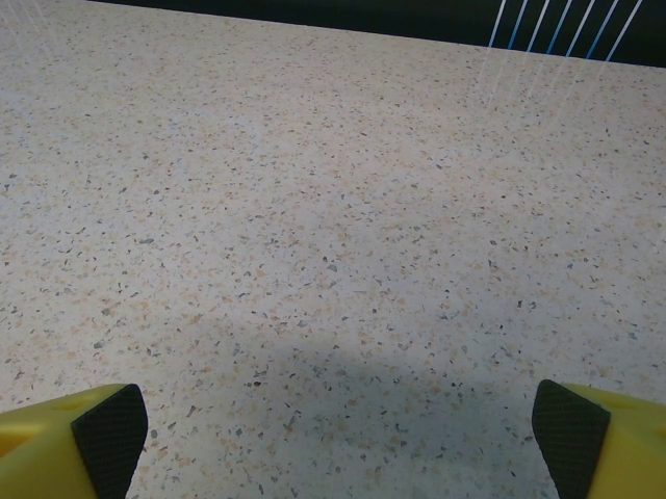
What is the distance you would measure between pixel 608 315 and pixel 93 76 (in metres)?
0.39

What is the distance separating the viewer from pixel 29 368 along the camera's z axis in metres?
0.17

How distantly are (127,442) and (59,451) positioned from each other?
0.070 feet

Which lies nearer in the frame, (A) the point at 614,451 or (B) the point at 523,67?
(A) the point at 614,451

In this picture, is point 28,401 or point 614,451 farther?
point 28,401

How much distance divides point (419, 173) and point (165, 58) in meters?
0.24

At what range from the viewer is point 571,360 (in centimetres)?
18.3

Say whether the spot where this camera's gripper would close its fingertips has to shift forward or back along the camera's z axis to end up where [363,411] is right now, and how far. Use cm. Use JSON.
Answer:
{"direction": "forward", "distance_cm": 7.4}

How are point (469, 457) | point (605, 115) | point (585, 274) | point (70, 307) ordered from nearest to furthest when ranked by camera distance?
point (469, 457) < point (70, 307) < point (585, 274) < point (605, 115)

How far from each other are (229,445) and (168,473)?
0.077ft

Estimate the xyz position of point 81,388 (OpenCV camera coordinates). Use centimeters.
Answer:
(-10.6, 5.7, 16.9)

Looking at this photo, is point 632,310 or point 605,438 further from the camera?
point 632,310

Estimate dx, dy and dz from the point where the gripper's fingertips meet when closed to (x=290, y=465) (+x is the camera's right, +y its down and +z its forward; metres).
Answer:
(-0.018, 0.046, 0.061)

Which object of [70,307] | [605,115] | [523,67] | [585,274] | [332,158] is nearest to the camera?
[70,307]

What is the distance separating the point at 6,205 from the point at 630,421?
11.67 inches

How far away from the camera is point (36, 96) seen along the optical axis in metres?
0.30

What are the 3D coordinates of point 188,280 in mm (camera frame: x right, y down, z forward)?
(-73, 13, 205)

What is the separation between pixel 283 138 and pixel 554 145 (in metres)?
0.19

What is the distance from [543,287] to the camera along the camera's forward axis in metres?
0.21

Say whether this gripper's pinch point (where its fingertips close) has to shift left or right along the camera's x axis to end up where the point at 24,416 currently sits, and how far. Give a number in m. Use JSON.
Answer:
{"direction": "left", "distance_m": 0.058}

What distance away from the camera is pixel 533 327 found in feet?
0.63

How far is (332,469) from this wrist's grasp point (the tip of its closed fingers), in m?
0.08

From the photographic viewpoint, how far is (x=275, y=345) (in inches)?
7.24

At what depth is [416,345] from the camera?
18.6 centimetres

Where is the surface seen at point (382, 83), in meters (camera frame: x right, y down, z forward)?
(0.038, -0.137, 0.326)

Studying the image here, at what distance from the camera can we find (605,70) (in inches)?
13.84

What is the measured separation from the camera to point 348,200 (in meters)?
0.24
